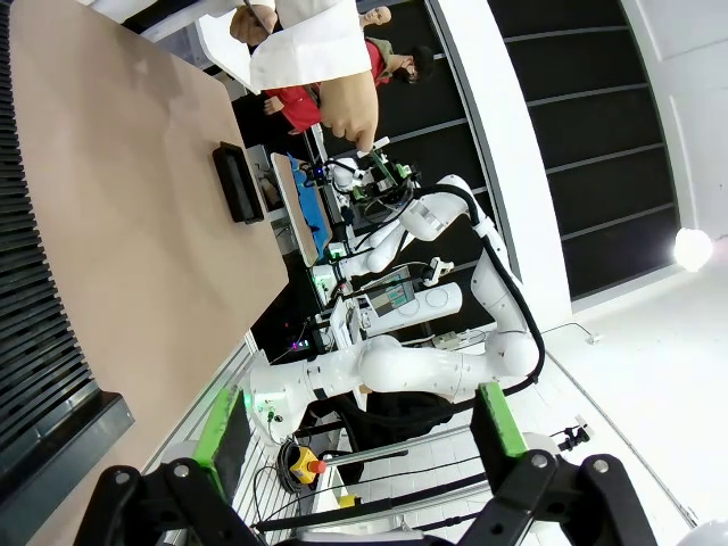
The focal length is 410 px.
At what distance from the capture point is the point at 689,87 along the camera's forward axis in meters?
3.54

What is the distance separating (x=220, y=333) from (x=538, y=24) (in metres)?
5.31

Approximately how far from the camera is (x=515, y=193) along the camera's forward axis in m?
4.47

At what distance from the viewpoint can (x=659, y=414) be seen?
106.19 inches

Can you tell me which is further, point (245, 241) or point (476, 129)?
point (476, 129)

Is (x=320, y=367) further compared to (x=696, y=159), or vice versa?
(x=696, y=159)

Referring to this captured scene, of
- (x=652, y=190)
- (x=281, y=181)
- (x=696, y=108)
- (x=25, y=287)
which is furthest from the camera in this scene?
(x=652, y=190)

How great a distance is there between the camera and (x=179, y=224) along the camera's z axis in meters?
0.60

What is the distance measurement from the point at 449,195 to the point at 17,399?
962mm

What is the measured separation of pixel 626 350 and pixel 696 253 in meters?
1.78

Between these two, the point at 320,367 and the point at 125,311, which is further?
the point at 320,367

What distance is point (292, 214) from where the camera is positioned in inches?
77.92

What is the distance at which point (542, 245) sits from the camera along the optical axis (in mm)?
4600

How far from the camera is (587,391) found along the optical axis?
3414mm

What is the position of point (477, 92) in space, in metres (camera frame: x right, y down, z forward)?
(1.283, -2.105, 4.216)

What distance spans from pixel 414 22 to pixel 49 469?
17.041 ft

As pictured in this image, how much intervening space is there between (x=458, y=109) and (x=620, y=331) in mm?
3235

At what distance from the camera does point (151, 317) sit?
0.47 meters

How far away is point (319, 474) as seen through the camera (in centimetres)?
116.4

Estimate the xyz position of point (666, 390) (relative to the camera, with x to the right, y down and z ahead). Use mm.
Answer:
(2712, 1000, 2898)

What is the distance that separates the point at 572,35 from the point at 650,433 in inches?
180.90

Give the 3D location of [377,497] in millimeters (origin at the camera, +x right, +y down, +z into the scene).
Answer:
(122, 1955, 3341)

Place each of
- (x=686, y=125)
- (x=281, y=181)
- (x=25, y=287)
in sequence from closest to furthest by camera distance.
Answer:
1. (x=25, y=287)
2. (x=281, y=181)
3. (x=686, y=125)
